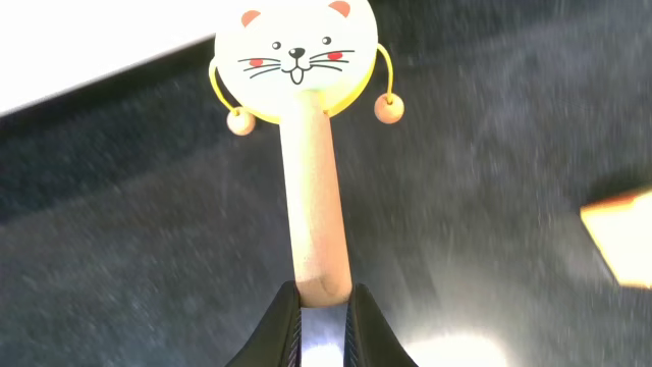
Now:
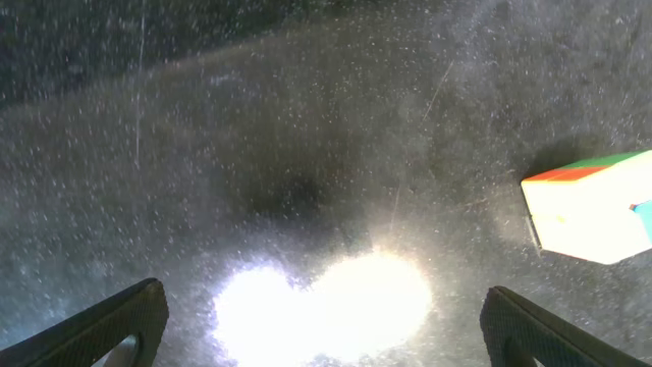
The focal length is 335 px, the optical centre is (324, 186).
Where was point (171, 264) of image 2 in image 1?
[250, 300]
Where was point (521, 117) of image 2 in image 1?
[567, 152]
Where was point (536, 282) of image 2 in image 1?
[620, 322]
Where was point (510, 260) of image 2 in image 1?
[583, 295]
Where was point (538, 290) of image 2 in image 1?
[624, 330]
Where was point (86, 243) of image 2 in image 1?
[183, 281]
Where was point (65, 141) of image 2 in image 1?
[172, 199]
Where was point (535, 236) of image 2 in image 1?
[607, 268]
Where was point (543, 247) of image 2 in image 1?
[619, 280]
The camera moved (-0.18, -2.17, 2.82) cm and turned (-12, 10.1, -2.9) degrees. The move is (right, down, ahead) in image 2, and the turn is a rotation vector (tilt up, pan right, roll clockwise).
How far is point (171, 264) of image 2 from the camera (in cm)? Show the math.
Match in image 1: (250, 300)
Lens distortion: small
Corrected for the turn = (250, 300) rotated by (12, -10.1, 2.9) degrees = (186, 225)
Disparity in y = 225 − 264 = -39 px
Pixels from centre = 225 − 186 = 39 px
Depth = (focal length × move down − pixels from centre × move ahead) ÷ disparity = (335 × (-2.17) − 39 × 2.82) ÷ (-39) = (-726.95 − 109.98) ÷ (-39) = -836.93 ÷ (-39) = 21.5 cm
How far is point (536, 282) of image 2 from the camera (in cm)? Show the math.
Match in image 1: (620, 322)
Lens distortion: small
Corrected for the turn = (620, 322) rotated by (12, -10.1, 2.9) degrees = (511, 245)
Disparity in y = 245 − 282 = -37 px
Pixels from centre = 245 − 186 = 59 px
Depth = (focal length × move down − pixels from centre × move ahead) ÷ disparity = (335 × (-2.17) − 59 × 2.82) ÷ (-37) = (-726.95 − 166.38) ÷ (-37) = -893.33 ÷ (-37) = 24.1 cm
